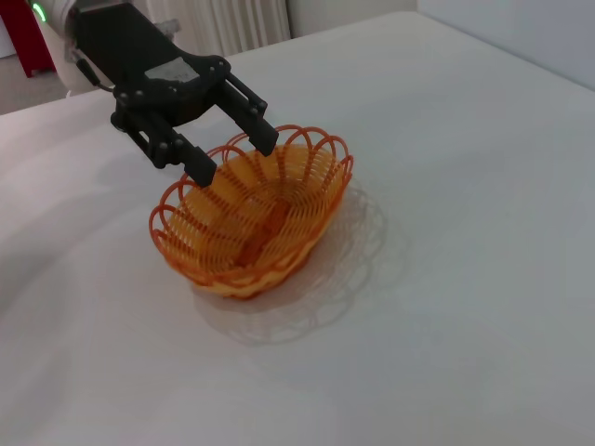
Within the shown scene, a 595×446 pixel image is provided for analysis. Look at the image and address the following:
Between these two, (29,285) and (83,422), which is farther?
(29,285)

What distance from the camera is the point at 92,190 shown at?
51.7 centimetres

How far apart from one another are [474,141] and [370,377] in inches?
10.44

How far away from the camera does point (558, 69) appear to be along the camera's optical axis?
1.888ft

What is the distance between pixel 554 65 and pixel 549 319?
1.164ft

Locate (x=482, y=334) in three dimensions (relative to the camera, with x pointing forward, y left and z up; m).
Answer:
(0.319, -0.101, -0.062)

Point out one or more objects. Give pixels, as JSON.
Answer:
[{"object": "basket", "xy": [289, 233]}]

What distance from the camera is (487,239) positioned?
38.4cm

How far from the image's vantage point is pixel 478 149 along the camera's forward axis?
1.571ft

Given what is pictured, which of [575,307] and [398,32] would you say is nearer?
[575,307]

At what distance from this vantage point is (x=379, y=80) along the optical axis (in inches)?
24.70

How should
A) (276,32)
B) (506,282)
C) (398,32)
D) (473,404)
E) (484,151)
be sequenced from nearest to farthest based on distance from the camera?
(473,404) < (506,282) < (484,151) < (398,32) < (276,32)

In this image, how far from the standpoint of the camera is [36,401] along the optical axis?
12.79 inches

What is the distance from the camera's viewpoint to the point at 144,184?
1.688ft

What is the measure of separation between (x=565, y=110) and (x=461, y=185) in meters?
0.154

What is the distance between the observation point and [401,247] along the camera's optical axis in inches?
15.32

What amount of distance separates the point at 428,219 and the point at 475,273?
65 millimetres

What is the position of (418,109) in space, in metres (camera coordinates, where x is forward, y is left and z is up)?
(0.556, -0.113, 0.114)
